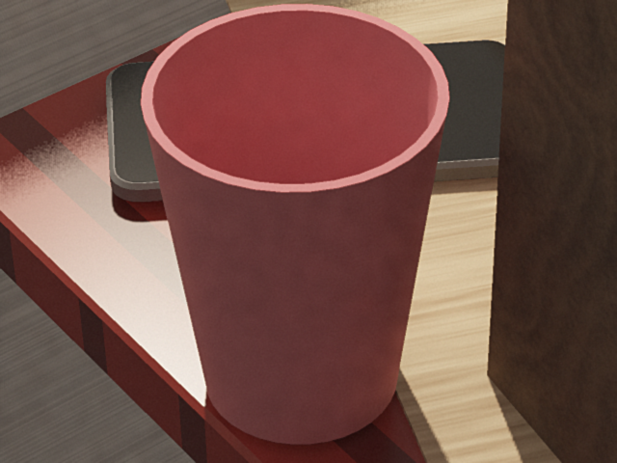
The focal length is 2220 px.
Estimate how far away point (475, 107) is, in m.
0.75
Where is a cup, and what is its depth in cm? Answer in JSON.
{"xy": [297, 253], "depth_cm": 58.7}
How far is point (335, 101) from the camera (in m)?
0.64
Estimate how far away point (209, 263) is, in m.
0.60
